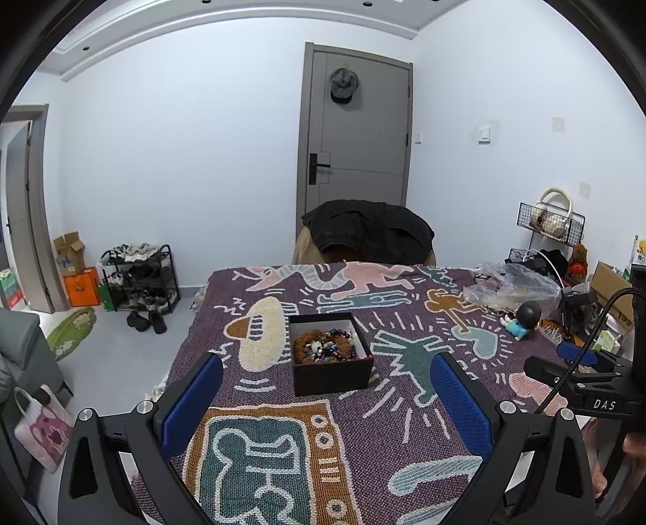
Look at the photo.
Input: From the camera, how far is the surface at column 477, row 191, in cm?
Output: It's roughly 109.9 cm from the lens.
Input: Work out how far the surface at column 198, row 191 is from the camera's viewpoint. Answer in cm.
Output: It's about 155.3 cm away.
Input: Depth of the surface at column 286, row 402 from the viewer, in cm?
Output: Depth: 29.5 cm.
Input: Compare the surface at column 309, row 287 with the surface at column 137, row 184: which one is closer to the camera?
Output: Pretty sure it's the surface at column 309, row 287.
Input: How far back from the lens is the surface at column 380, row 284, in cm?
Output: It's roughly 63.2 cm from the lens.
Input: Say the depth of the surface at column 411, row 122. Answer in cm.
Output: That's 160.5 cm.
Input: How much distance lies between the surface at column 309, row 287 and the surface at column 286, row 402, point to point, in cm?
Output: Around 33.4 cm.
